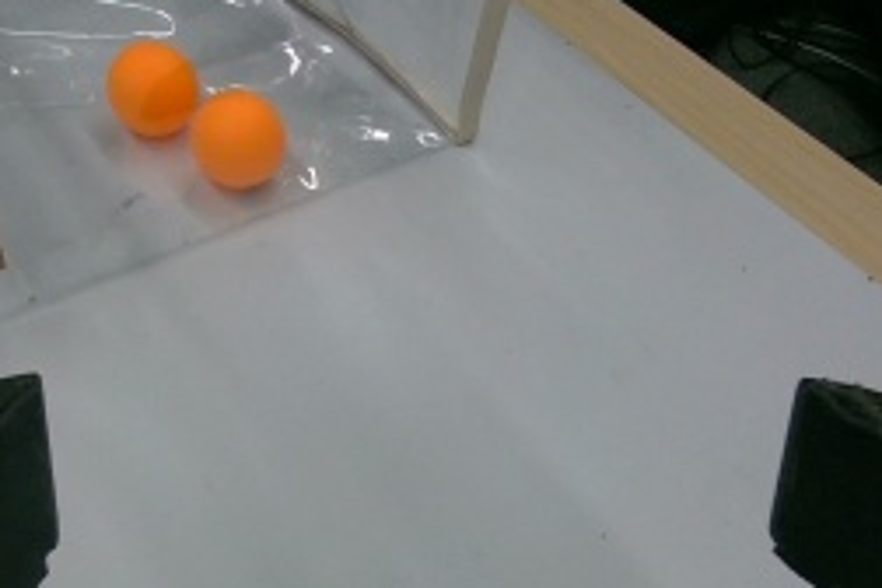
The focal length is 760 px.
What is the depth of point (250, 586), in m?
0.237
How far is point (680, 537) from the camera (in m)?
0.259
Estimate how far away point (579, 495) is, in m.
0.265
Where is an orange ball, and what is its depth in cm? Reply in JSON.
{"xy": [152, 71], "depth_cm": 32.8}
